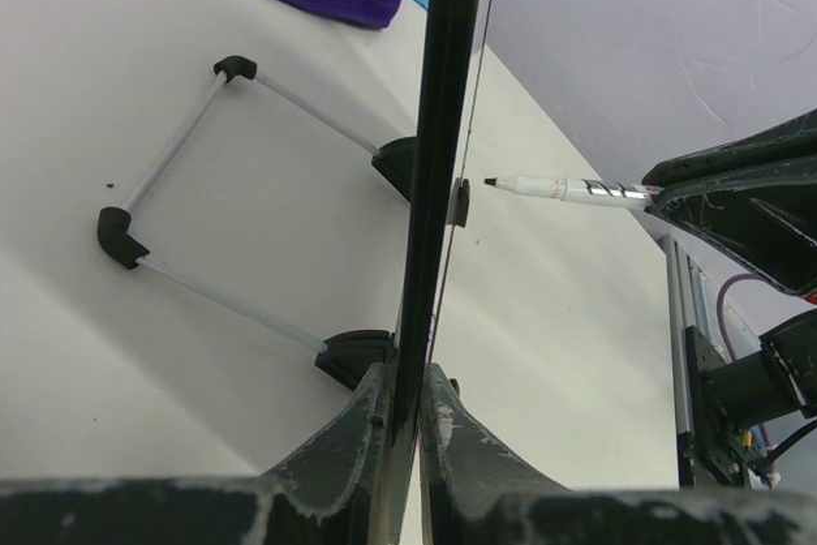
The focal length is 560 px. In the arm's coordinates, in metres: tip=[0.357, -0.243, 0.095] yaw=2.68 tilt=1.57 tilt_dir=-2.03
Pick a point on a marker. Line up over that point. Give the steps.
Marker: at (567, 189)
Spot straight below the gripper: (252, 484)
Gap right in the image ≈ 0.070 m
Gap up in the image ≈ 0.109 m
Image right, in the arm's axes = (cos(yaw), sin(yaw)) = (cos(2.68), sin(2.68)) = (-0.895, 0.445)
Image up, in the arm's axes = (-sin(yaw), cos(yaw)) = (-0.445, -0.895)
Move = gap right * image right + gap up * image up = 0.070 * (-0.895, 0.445) + 0.109 * (-0.445, -0.895) = (-0.111, -0.066) m
Goal = tip + move = (0.357, -0.243) + (-0.111, -0.066) = (0.246, -0.309) m
Length of the move = sqrt((-0.111)^2 + (-0.066)^2) = 0.129 m
Lined up before moving (within 0.02 m)? 0.129 >= 0.02, so no
